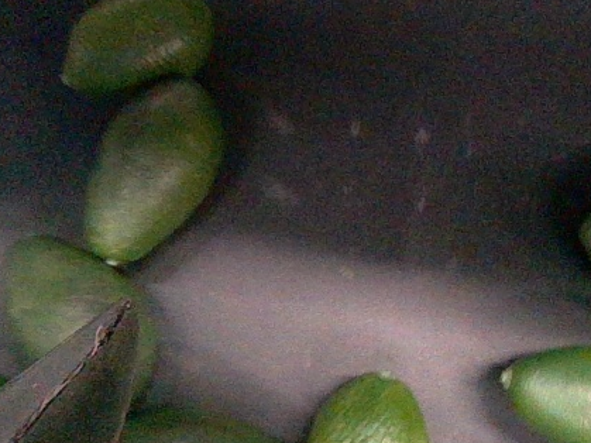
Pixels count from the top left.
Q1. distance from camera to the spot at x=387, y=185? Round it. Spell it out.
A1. Thirteen inches.

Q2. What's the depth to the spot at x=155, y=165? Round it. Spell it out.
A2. Eleven inches.

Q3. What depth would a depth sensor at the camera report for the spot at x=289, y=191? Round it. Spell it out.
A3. Twelve inches.

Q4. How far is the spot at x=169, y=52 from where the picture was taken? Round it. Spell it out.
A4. Eleven inches.

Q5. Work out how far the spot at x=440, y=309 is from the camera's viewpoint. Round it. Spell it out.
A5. Twelve inches.

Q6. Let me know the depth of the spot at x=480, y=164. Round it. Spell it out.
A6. Thirteen inches.

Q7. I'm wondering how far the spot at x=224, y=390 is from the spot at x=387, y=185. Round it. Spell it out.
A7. Six inches.

